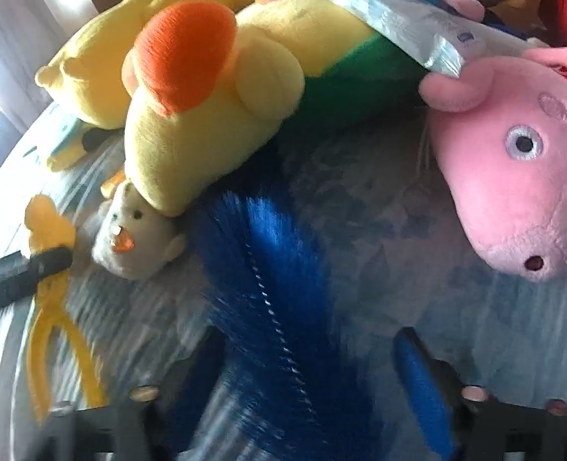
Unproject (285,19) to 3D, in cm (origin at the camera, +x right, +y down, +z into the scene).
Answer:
(-0.1, -9.8, 12.0)

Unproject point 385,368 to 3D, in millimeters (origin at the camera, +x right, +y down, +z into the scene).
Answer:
(42, 58, 116)

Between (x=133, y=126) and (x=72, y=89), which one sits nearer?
(x=133, y=126)

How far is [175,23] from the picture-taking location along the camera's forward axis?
86mm

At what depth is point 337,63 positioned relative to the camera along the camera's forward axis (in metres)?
0.122

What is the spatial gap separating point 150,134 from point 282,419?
0.136 metres

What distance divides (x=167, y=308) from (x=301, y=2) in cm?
17.3

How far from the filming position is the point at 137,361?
0.491ft

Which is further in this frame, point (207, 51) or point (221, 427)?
point (221, 427)

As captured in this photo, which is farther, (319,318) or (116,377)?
(116,377)

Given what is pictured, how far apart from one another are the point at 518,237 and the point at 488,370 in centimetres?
5.9

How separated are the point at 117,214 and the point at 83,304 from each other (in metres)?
0.081

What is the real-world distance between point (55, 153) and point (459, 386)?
14.29 inches

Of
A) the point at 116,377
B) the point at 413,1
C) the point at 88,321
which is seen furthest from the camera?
the point at 88,321

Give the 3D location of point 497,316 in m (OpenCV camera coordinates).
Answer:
(0.096, 0.038, 0.112)

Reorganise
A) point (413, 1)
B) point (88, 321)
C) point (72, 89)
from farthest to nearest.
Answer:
1. point (72, 89)
2. point (88, 321)
3. point (413, 1)

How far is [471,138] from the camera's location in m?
0.104

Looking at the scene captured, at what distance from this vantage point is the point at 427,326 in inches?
4.73

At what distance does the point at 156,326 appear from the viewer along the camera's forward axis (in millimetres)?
158

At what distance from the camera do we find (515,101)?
90 mm

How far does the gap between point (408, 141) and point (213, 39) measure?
0.131 meters

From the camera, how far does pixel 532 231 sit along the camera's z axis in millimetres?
86

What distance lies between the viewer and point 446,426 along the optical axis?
56 mm
